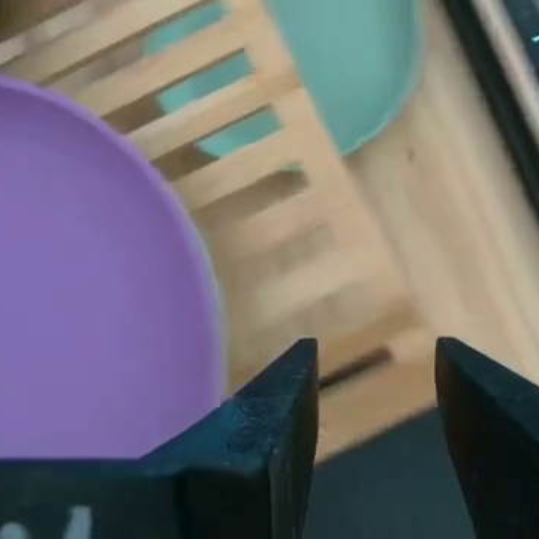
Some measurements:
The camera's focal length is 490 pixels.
distance, fingertips to the purple plate near 26,256 (m): 0.15
